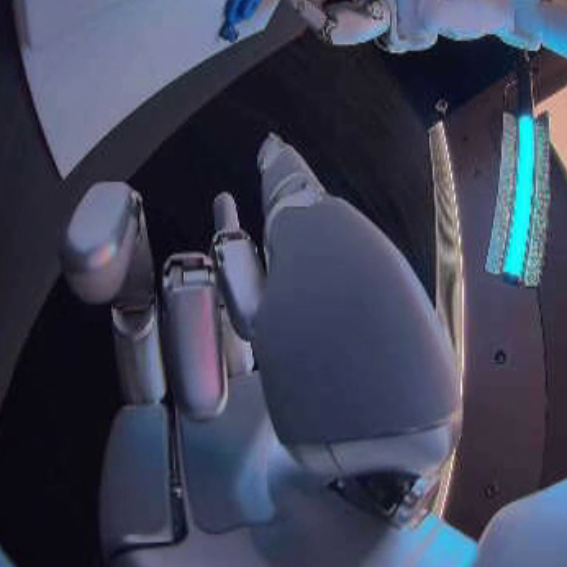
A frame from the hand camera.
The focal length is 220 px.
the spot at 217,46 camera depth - 22.3 cm
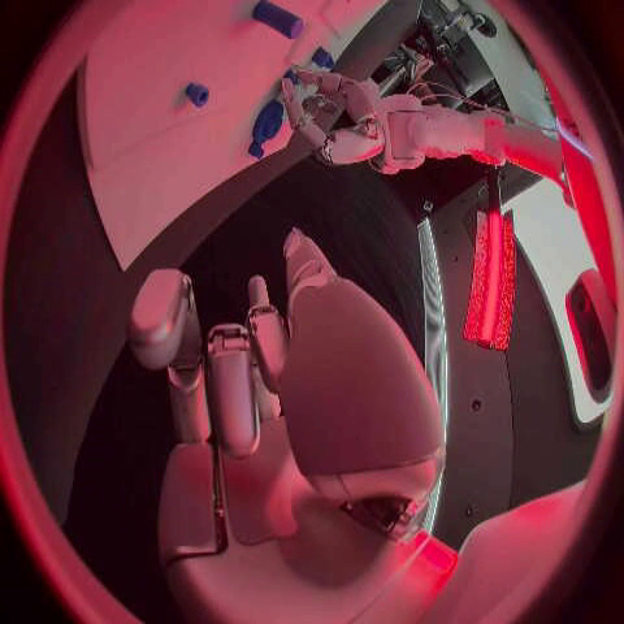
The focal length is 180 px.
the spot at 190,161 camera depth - 14.1 cm
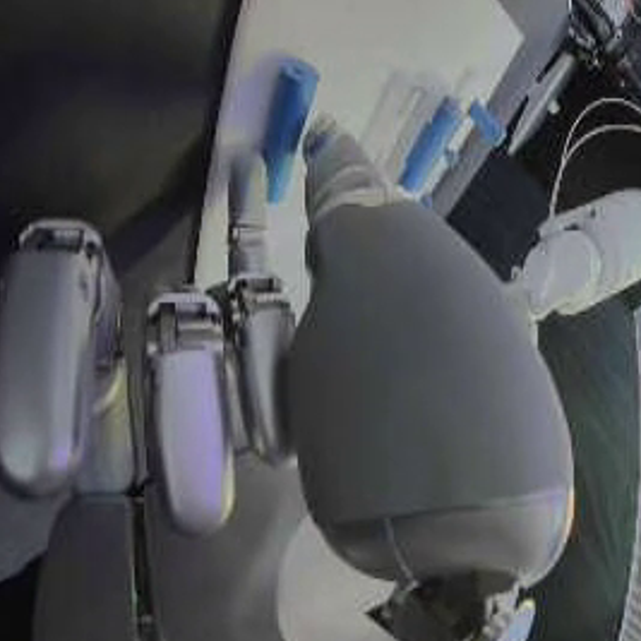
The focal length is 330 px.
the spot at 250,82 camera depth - 10.2 cm
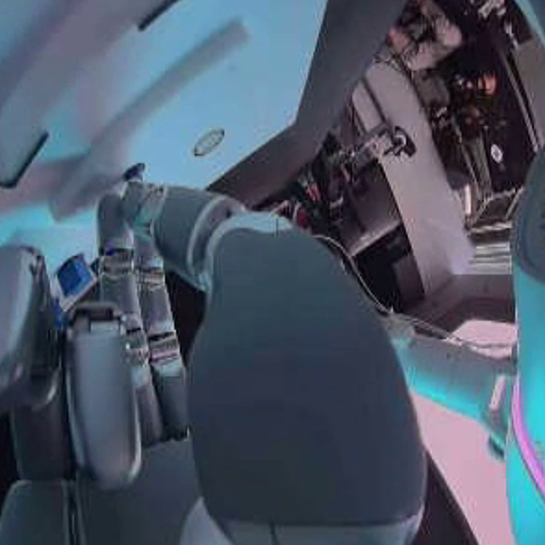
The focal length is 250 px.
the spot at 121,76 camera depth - 6.4 cm
